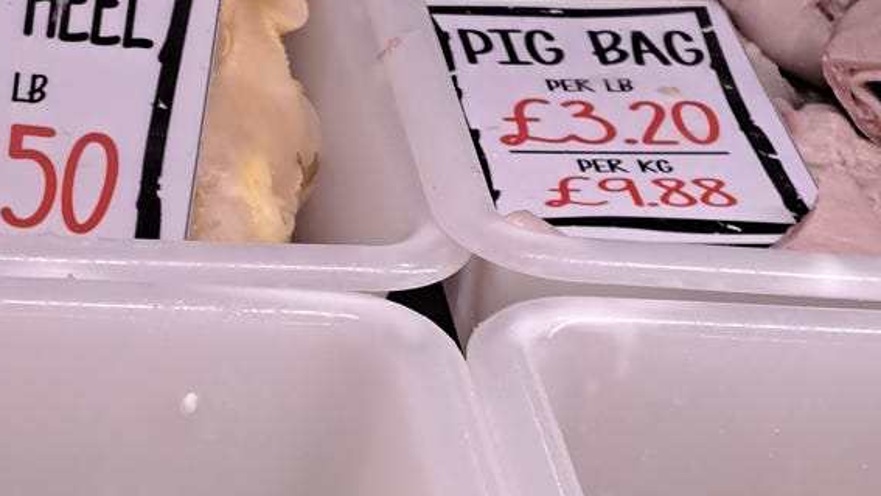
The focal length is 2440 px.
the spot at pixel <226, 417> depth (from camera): 51.4 centimetres
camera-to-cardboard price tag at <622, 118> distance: 59.1 centimetres
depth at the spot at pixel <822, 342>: 52.1 centimetres
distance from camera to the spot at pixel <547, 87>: 59.9 centimetres
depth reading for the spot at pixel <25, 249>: 50.6 centimetres
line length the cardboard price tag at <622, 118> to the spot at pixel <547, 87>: 2.1 centimetres
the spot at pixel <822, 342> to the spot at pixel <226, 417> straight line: 12.8 centimetres
